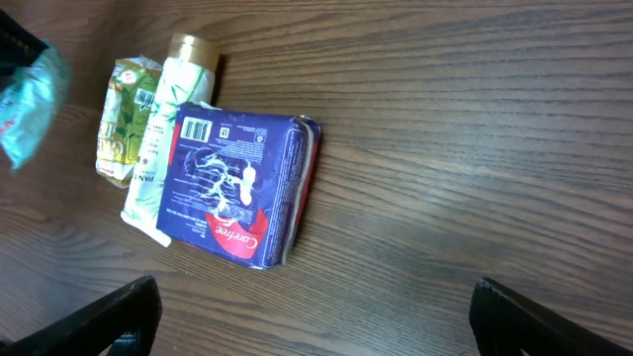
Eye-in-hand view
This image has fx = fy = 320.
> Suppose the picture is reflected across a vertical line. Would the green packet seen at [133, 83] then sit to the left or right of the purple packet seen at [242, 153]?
right
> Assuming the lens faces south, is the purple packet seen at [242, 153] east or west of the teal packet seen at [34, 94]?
west
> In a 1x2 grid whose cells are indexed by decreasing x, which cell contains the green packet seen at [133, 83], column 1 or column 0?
column 1
